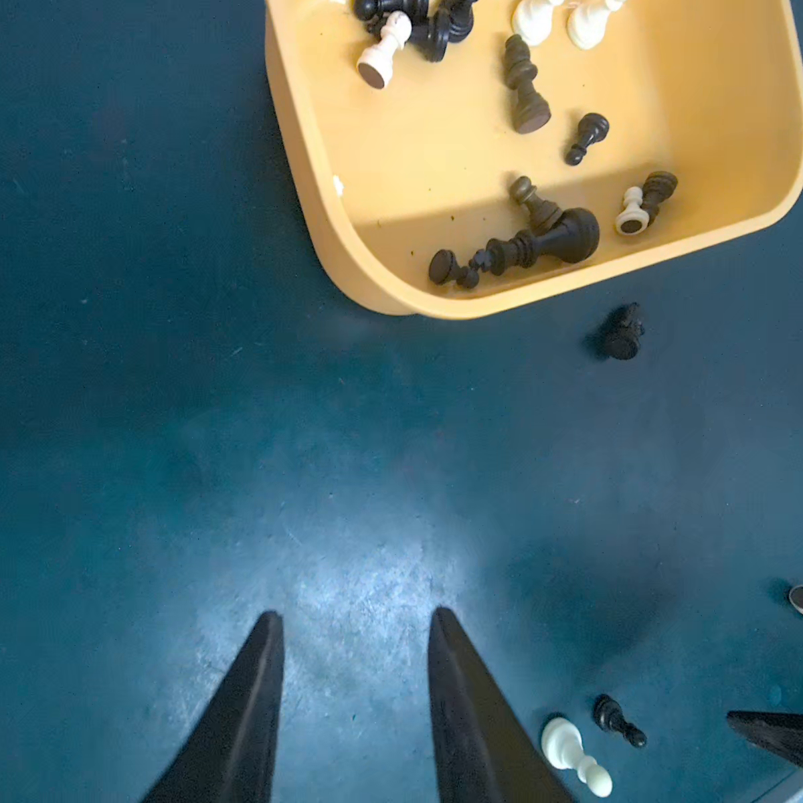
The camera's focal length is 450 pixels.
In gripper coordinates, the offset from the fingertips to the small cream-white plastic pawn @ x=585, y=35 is 12 centimeters right, 14 centimeters up and 23 centimeters forward.
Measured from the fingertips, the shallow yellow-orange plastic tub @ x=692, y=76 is 31 centimeters away.
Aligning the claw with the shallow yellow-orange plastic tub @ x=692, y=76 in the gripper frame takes 18 centimeters right and 12 centimeters up.
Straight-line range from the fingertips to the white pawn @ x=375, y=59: 22 centimeters.
